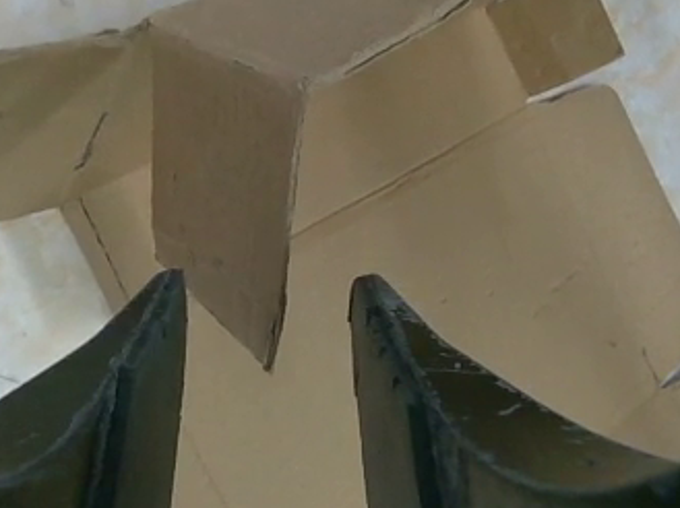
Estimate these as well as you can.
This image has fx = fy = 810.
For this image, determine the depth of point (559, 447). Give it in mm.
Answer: 77 mm
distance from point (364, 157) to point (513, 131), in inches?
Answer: 3.8 in
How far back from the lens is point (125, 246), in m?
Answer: 0.345 m
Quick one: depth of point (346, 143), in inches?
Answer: 15.7 in
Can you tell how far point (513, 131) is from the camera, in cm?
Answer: 44.8 cm
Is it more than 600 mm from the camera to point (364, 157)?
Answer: Nope
